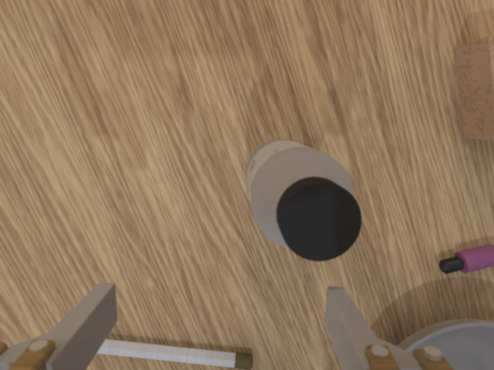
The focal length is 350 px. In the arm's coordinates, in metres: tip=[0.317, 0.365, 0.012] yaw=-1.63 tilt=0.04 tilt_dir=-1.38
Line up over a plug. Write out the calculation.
Plug: at (469, 260)
Spot straight below the gripper: (226, 228)
Gap right in the image ≈ 0.167 m
Gap up in the image ≈ -0.017 m
Image right, in the arm's axes = (cos(yaw), sin(yaw)) = (cos(-1.63), sin(-1.63)) = (-0.059, -0.998)
Image up, in the arm's axes = (-sin(yaw), cos(yaw)) = (0.998, -0.059)
Move = gap right · image right + gap up · image up = 0.167 · (-0.059, -0.998) + (-0.017) · (0.998, -0.059) = (-0.027, -0.166) m
Target = tip + move = (0.317, 0.365) + (-0.027, -0.166) = (0.290, 0.199) m
Length of the move = √((-0.027)² + (-0.166)²) = 0.168 m
Already lined up (within 0.02 m)? 0.168 ≥ 0.02, so no
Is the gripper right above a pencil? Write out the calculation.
Pencil: at (177, 354)
Spot straight below the gripper: (226, 228)
Gap right in the image ≈ -0.035 m
Gap up in the image ≈ -0.091 m
Image right, in the arm's axes = (cos(yaw), sin(yaw)) = (cos(-1.63), sin(-1.63)) = (-0.059, -0.998)
Image up, in the arm's axes = (-sin(yaw), cos(yaw)) = (0.998, -0.059)
Move = gap right · image right + gap up · image up = -0.035 · (-0.059, -0.998) + (-0.091) · (0.998, -0.059) = (-0.089, 0.040) m
Target = tip + move = (0.317, 0.365) + (-0.089, 0.040) = (0.228, 0.405) m
Length of the move = √((-0.089)² + 0.040²) = 0.098 m
Lined up (within 0.02 m)? 0.098 ≥ 0.02, so no
